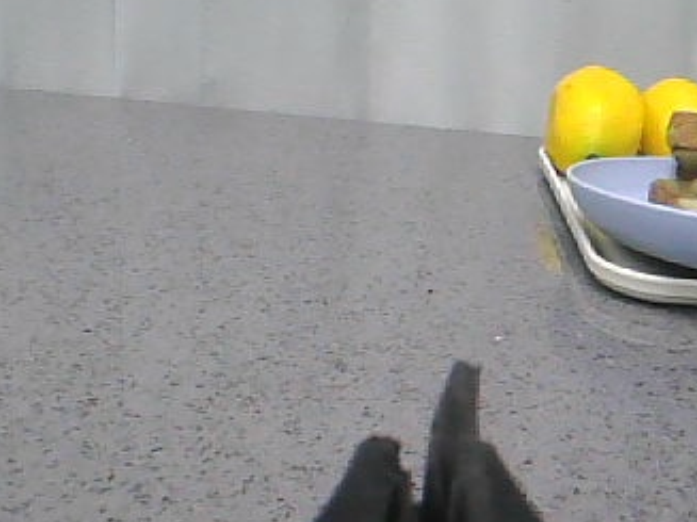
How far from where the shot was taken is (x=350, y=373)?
37.9cm

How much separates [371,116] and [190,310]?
39.7 centimetres

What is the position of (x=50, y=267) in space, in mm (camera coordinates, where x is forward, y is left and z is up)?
(464, 128, -3)

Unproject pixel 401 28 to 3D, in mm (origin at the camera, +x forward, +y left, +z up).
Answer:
(769, -39, 170)

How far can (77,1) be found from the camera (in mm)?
774

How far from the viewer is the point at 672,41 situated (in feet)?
2.479

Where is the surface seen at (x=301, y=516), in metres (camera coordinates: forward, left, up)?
(0.294, 0.013, -0.072)

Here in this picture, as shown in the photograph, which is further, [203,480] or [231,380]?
[231,380]

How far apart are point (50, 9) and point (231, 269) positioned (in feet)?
1.280

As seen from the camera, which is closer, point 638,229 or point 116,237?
point 638,229

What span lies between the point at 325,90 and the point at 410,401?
465 mm

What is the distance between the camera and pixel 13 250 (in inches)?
18.96

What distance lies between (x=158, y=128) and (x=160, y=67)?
0.291ft

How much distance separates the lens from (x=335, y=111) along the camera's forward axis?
795 mm

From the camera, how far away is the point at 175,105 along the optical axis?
79.7cm

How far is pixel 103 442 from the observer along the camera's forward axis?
325 mm

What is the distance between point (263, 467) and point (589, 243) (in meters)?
0.234

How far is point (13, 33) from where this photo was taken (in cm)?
78.6

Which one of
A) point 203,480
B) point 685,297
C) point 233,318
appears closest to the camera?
point 203,480

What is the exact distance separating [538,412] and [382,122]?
0.468 meters

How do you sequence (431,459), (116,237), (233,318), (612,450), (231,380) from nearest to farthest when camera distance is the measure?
1. (431,459)
2. (612,450)
3. (231,380)
4. (233,318)
5. (116,237)

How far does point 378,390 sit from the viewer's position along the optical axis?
1.205 ft

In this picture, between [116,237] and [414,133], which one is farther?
[414,133]
